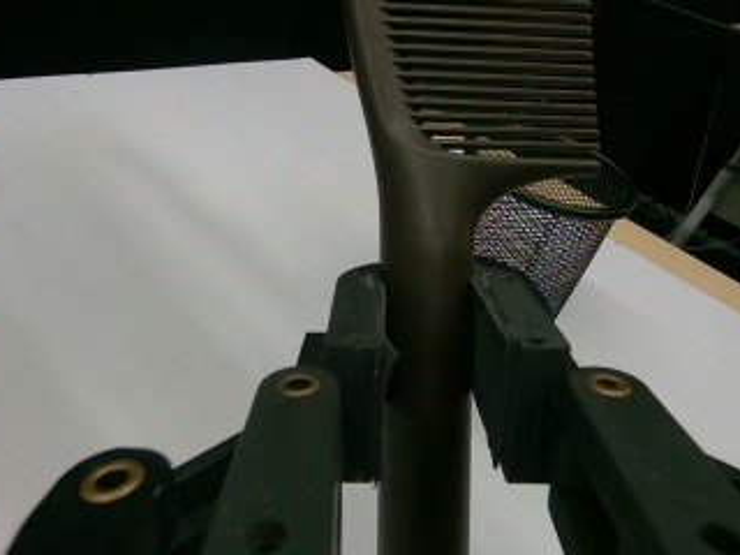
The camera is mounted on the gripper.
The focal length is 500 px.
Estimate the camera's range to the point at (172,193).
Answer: 33.3 centimetres
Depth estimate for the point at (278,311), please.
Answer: 27.1 centimetres
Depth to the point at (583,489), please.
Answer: 6.7 centimetres
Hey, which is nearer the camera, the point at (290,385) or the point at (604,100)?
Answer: the point at (290,385)
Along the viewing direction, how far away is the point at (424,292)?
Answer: 8.6 centimetres
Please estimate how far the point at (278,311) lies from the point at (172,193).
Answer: 12.6 centimetres
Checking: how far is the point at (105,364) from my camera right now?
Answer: 22.5 centimetres
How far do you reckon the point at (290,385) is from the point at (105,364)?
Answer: 18.8 centimetres
